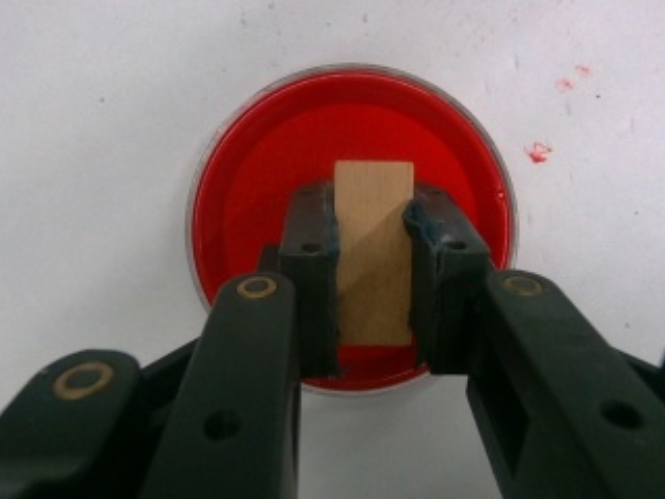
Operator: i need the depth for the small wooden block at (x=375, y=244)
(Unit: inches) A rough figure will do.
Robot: Roughly 4 inches
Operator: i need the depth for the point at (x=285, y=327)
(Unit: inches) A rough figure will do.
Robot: Roughly 3 inches
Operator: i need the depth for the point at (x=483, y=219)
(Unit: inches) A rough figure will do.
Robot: Roughly 4 inches
